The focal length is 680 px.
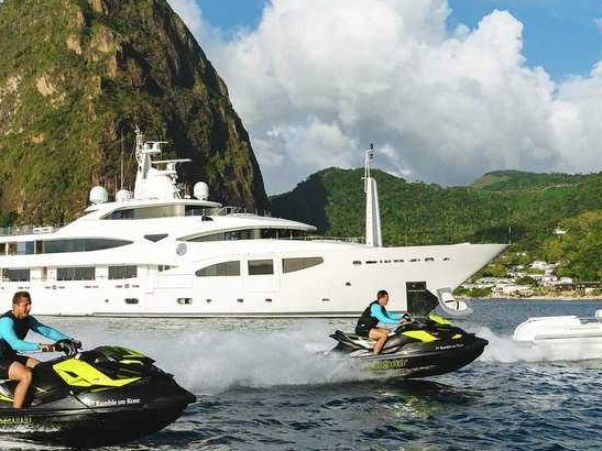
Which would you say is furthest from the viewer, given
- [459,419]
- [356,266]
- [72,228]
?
[72,228]

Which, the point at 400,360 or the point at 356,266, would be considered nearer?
the point at 400,360

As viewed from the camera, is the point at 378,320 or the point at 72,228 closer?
the point at 378,320

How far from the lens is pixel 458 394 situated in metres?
15.8

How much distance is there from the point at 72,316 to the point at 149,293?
22.4ft

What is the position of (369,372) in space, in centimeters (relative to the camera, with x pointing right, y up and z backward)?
(161, -349, -1626)

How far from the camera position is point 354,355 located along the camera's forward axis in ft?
53.4

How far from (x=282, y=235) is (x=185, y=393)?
1177 inches

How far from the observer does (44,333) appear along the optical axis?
34.5ft

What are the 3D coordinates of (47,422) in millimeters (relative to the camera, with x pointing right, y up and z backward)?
(-3533, -2757, -9433)

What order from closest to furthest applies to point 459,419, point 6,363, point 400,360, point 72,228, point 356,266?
1. point 6,363
2. point 459,419
3. point 400,360
4. point 356,266
5. point 72,228

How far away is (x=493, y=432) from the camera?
1204cm

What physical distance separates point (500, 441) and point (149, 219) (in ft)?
107

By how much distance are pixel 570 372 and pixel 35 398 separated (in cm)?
1499

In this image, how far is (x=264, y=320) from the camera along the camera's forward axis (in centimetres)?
3567

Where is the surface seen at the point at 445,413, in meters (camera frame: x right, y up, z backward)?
(2.87, -3.75, -13.73)

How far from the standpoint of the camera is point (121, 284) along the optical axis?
4045 cm

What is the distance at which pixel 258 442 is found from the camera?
36.4 ft

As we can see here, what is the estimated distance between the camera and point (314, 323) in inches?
1266

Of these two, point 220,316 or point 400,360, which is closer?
point 400,360

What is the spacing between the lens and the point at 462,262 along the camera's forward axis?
36.2 meters

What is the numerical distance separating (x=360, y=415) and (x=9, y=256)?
39173 mm

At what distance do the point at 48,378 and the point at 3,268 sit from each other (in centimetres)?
4242
